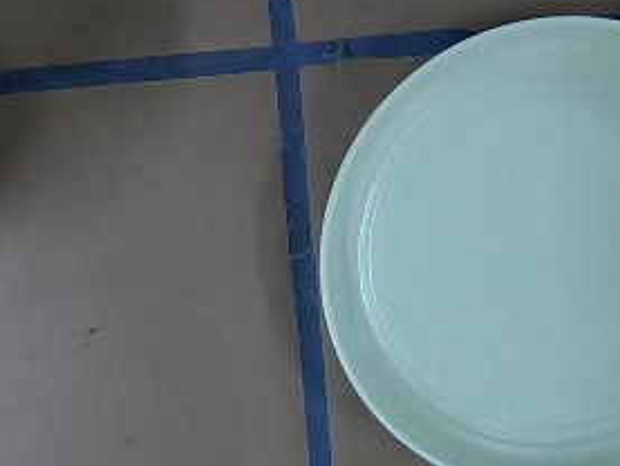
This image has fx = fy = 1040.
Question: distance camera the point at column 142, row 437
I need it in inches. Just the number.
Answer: 18.4

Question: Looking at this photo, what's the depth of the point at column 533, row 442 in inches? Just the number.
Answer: 18.1

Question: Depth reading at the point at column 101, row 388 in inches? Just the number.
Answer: 18.2

